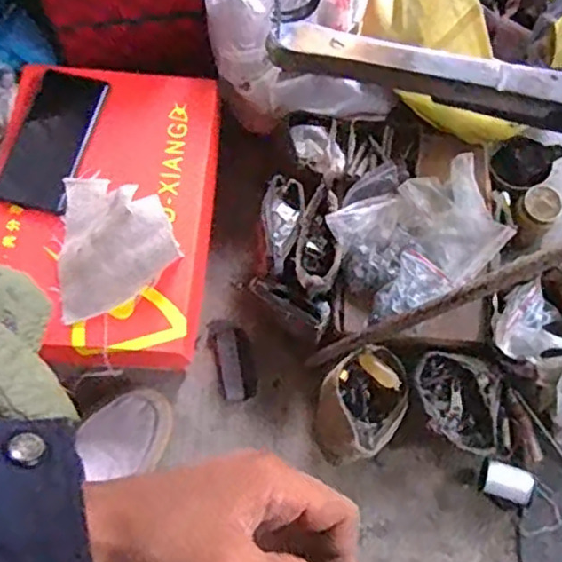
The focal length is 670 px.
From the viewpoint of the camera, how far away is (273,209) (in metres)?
0.682

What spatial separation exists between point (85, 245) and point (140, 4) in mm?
253

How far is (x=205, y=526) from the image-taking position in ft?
1.006

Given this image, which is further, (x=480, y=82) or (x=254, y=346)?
(x=254, y=346)

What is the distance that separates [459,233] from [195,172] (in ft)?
0.905

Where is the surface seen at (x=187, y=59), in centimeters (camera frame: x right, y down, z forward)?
(-10.7, -26.0, 76.4)

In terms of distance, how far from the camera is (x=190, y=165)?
0.683m

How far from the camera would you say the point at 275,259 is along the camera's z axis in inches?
26.33

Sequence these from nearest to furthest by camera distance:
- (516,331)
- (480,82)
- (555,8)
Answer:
(480,82), (555,8), (516,331)

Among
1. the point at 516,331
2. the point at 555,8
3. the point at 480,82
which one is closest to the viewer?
the point at 480,82

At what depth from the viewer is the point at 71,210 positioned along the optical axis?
2.157 feet

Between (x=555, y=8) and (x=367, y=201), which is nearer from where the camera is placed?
(x=555, y=8)

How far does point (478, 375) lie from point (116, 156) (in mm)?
429

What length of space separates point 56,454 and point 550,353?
0.509m

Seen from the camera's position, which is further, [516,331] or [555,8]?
[516,331]

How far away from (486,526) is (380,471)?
12.2 cm

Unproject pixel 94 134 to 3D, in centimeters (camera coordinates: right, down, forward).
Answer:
(-18.8, -15.1, 68.0)

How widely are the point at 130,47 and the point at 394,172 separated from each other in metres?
0.322

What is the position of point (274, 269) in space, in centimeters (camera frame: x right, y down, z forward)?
(-0.5, -1.4, 68.0)

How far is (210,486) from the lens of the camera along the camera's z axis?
0.324 metres

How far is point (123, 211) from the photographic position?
61.2cm

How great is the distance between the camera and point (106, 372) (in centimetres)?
73.3

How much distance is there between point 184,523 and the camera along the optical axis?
1.011 ft
